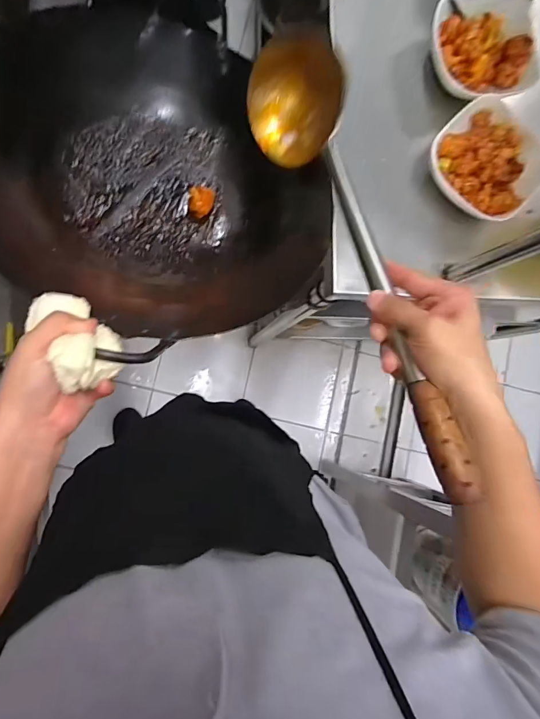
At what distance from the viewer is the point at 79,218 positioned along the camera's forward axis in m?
0.491

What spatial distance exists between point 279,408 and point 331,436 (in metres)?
0.191

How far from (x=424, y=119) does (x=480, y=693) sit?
0.637 meters

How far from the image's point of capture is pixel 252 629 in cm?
21.6

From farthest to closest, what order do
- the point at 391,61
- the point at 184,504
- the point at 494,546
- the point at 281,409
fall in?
the point at 281,409, the point at 391,61, the point at 184,504, the point at 494,546

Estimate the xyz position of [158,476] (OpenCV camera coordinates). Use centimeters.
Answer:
(-15.6, 16.1, 54.6)

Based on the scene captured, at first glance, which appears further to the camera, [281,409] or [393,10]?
[281,409]

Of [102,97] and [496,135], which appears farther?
[496,135]

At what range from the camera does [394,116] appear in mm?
594

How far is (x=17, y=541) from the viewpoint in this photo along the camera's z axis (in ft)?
1.043

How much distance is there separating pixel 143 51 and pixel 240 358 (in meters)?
0.921

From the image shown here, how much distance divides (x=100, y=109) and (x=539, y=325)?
102.3 centimetres

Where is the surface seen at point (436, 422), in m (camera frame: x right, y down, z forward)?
(0.129, 0.050, 0.347)

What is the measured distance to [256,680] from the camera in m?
0.191

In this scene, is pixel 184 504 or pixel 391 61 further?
pixel 391 61

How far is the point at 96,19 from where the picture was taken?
485 mm

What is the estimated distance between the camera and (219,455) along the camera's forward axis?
0.554 m

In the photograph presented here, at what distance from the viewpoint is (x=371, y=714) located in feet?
0.632

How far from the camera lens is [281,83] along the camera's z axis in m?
0.490

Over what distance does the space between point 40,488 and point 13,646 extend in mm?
142

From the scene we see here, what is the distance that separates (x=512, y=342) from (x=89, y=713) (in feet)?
5.223

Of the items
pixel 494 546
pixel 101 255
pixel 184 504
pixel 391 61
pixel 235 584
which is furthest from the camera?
pixel 391 61

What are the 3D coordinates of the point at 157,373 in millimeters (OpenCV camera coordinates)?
(-366, 44, 1267)
